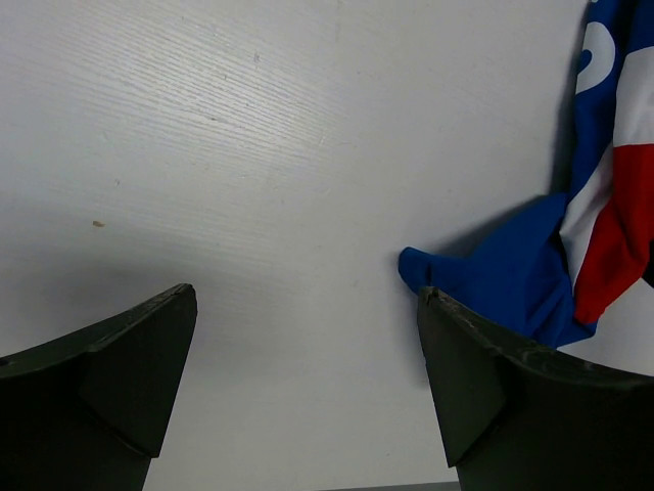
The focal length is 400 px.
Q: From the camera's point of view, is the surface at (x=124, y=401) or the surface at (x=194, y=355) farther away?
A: The surface at (x=194, y=355)
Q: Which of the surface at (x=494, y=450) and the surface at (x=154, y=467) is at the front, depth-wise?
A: The surface at (x=494, y=450)
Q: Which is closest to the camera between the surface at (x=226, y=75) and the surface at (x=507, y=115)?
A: The surface at (x=226, y=75)
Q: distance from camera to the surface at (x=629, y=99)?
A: Approx. 351 mm
